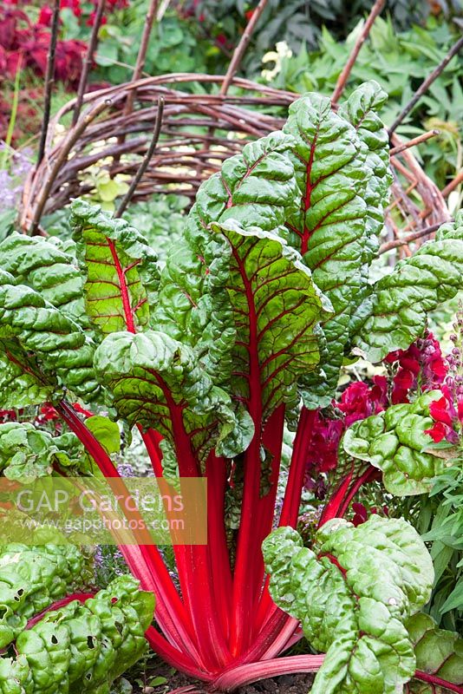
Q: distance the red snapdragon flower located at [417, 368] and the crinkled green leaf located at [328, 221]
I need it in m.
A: 0.19 m
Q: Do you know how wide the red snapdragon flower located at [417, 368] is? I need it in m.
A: 0.06 m
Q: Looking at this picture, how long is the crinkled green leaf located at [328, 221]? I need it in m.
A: 0.31 m
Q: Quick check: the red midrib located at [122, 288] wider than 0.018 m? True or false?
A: false
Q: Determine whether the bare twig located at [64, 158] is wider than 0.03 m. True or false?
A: false
